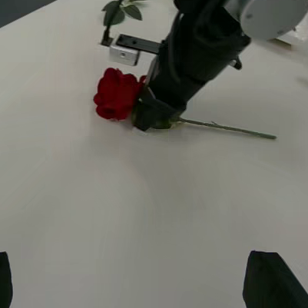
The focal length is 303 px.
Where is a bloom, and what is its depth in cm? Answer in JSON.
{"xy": [117, 93], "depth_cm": 44.3}
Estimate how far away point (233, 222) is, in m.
0.399
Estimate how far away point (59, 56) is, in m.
0.567
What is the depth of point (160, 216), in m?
0.389
